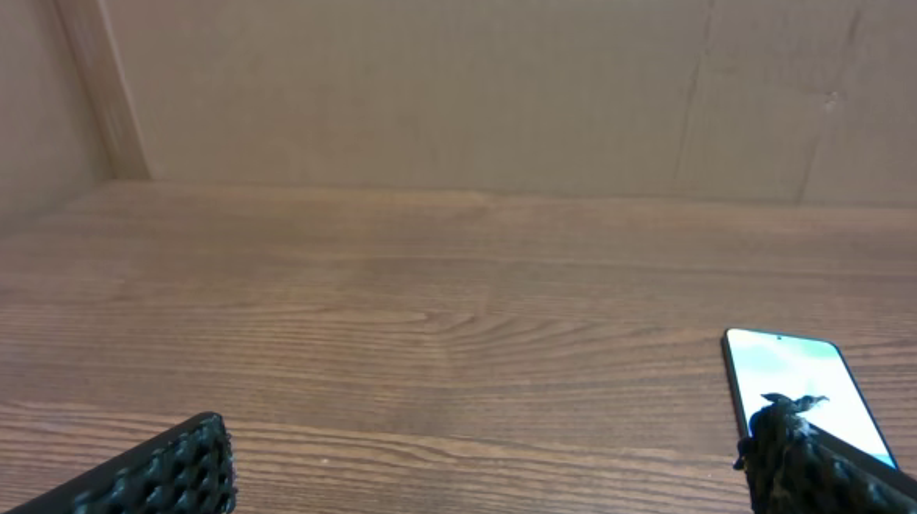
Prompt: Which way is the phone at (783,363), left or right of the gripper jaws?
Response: right

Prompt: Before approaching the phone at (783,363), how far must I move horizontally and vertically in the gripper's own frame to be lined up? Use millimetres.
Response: 211 right; 142 down

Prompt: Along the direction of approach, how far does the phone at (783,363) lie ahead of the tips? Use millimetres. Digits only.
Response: 208

